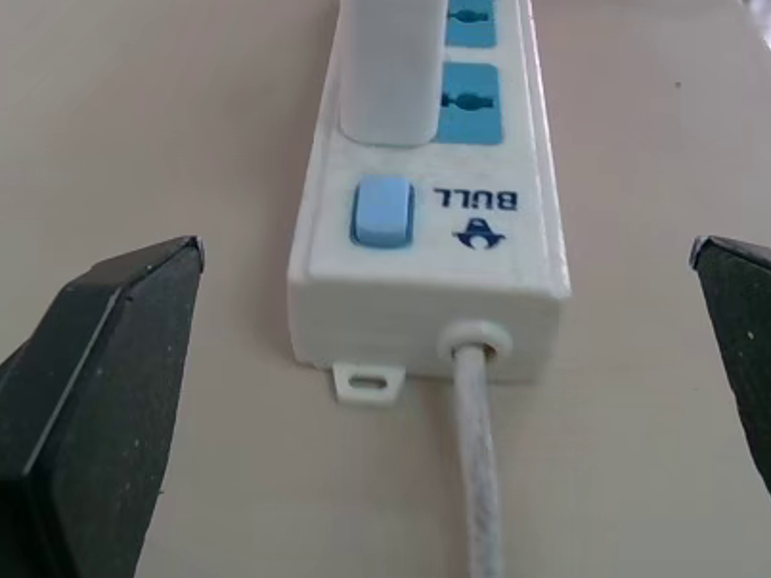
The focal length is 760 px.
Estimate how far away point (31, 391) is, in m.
0.064
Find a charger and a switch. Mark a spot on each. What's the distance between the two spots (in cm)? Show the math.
Charger: pixel (395, 16), depth ≈ 15.5 cm
Switch: pixel (379, 213), depth ≈ 15.9 cm
Difference across the image ≈ 4.1 cm
Depth difference = 15.9 - 15.5 = 0.4 cm
Distance = √(difference across the image² + depth difference²) = √(4.1² + 0.4²) = 4.1 cm
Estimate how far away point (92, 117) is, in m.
0.237
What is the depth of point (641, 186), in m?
0.224
